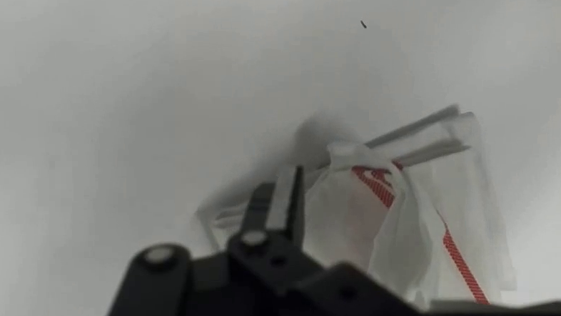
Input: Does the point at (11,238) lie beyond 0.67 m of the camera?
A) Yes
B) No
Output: B
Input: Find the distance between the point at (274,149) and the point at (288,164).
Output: 0.013 m
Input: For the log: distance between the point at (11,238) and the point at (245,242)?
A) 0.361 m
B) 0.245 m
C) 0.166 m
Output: B
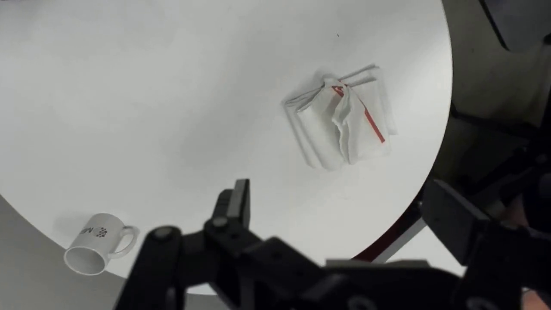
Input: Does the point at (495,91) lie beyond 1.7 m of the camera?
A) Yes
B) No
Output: B
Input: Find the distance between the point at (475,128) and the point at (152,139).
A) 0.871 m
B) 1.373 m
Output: B
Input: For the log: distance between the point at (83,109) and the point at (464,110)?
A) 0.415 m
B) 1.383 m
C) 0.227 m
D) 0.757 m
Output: B
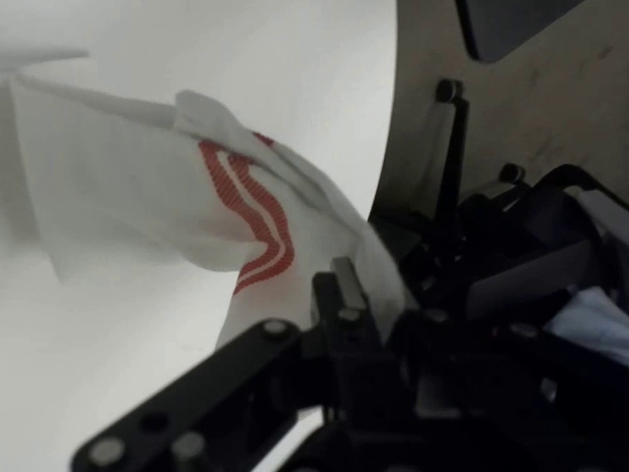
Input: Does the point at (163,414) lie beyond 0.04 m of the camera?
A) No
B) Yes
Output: B
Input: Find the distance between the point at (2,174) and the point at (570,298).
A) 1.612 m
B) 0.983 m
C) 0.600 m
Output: B
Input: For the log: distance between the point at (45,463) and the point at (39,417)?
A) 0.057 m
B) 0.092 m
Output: A
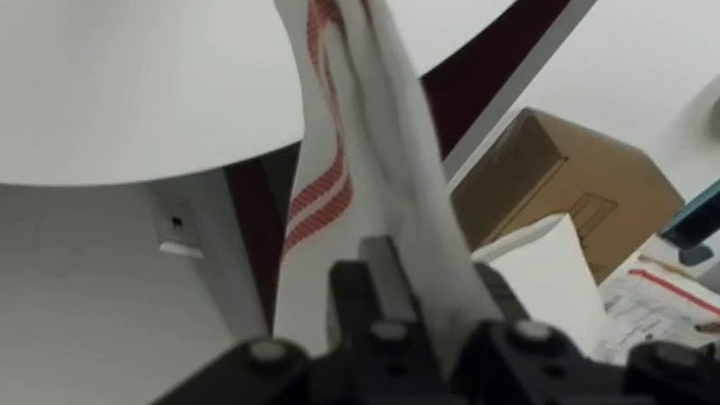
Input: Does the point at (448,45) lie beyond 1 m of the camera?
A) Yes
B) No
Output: B
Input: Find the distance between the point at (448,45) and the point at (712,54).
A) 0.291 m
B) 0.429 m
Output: A
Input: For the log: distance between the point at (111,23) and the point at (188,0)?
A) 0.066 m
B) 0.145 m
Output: A
